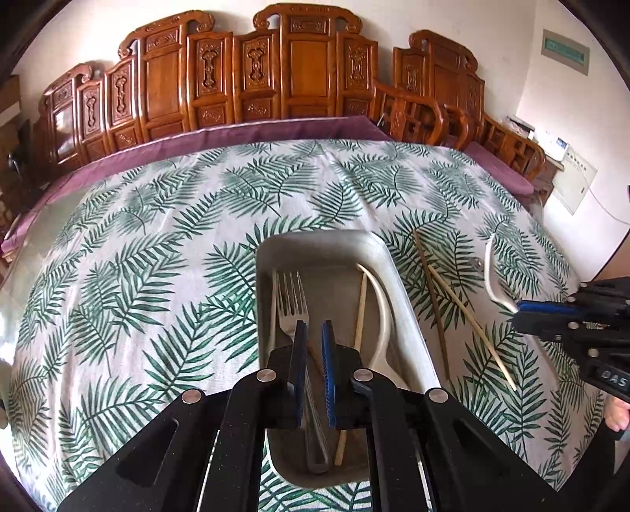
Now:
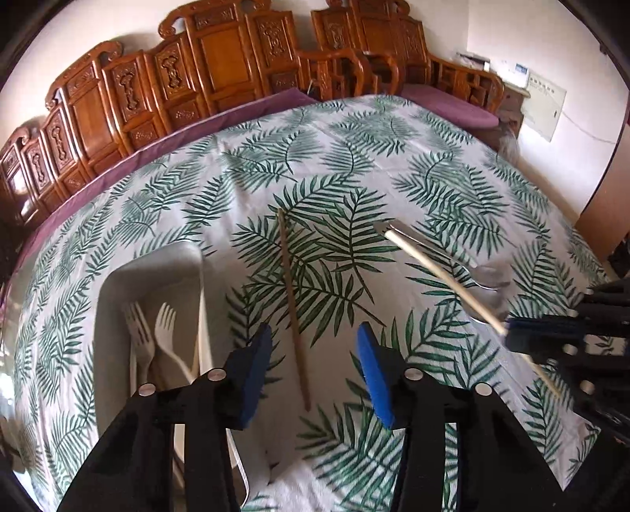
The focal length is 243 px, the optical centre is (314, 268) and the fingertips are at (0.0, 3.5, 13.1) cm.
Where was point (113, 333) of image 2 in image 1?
[259, 297]
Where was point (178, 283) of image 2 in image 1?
[325, 267]
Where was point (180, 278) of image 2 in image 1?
[332, 262]
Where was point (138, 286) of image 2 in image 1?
[289, 258]
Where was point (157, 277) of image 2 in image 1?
[313, 255]
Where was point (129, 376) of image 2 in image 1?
[267, 345]
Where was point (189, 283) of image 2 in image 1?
[334, 270]
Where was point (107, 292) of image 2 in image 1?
[261, 254]
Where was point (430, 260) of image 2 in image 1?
[503, 292]
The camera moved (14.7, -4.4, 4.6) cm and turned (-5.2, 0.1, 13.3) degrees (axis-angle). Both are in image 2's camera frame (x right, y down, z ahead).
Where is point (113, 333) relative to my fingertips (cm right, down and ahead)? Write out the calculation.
Same point in image 1: (259, 297)
Lens distortion: too large to triangulate
Depth ≈ 16.0 cm
Right of the camera ≈ -18.6 cm
Down from the camera ≈ 6.1 cm
From the fingertips = (right, down, depth) - fingertips = (-18.6, 6.1, 16.0) - (0.0, 3.5, 13.1) = (-18.6, 2.6, 2.9) cm
If I closed now, would that point be between the fingertips? no
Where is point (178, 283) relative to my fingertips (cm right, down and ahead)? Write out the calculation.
Same point in image 1: (325, 267)
Lens distortion: too large to triangulate
Depth ≈ 21.5 cm
Right of the camera ≈ -13.6 cm
Down from the camera ≈ 1.5 cm
From the fingertips = (right, down, depth) - fingertips = (-13.6, 1.5, 21.5) - (0.0, 3.5, 13.1) = (-13.6, -2.0, 8.4) cm
If I closed now, would that point be between the fingertips? no
